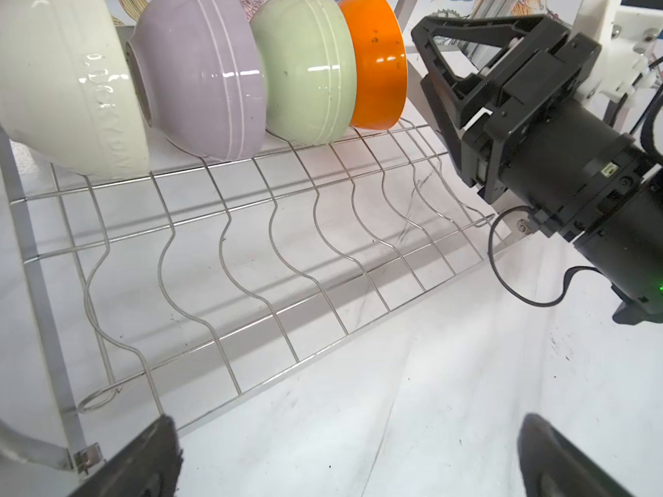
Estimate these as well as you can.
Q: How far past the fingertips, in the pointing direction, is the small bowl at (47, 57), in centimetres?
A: 12.9 cm
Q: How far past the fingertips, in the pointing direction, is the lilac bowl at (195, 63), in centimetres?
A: 16.9 cm
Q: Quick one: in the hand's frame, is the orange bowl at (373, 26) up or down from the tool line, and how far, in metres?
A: up 0.105 m
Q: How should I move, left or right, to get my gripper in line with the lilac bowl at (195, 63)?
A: left
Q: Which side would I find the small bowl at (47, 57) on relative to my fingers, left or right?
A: left
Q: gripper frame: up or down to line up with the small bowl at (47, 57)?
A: up
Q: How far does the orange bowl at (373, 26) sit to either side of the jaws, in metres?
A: right 0.023 m
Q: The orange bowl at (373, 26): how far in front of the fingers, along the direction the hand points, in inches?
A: 10.3 in
